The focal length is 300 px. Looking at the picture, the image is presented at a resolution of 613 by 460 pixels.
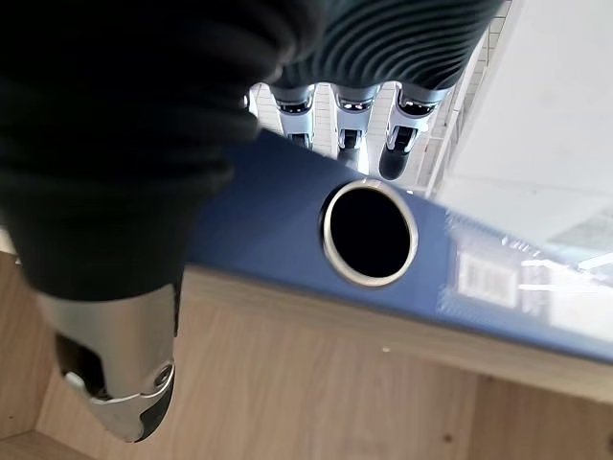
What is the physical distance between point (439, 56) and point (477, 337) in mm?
105

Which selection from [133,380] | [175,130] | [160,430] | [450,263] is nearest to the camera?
[175,130]

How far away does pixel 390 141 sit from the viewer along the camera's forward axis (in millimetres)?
171

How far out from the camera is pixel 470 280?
0.12m

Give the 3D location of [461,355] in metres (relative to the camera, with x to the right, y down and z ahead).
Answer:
(0.084, 0.054, 0.148)

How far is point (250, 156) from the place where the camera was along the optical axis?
94 mm

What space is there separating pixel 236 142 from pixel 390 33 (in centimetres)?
5.6

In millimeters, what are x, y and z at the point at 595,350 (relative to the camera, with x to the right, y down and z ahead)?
(181, 63, 177)

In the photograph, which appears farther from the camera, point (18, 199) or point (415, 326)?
point (415, 326)

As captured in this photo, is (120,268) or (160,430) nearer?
(120,268)

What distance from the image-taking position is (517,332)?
125 millimetres

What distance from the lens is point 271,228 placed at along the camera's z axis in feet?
0.32

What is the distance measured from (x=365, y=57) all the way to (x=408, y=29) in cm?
1.4

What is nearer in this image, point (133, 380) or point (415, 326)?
point (133, 380)

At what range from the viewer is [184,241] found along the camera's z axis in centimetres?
6.6

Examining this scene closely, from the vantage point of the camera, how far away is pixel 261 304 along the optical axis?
0.12 m

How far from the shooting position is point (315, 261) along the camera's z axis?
0.10 m

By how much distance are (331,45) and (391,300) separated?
3.40 inches

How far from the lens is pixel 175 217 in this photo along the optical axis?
6.0cm

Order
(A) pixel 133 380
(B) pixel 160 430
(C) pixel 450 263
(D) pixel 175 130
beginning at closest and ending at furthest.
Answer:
(D) pixel 175 130 < (A) pixel 133 380 < (C) pixel 450 263 < (B) pixel 160 430

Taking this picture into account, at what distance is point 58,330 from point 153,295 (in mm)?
24

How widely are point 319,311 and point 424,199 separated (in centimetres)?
5.9

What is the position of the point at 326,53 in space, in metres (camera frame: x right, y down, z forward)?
(0.010, -0.053, 0.085)
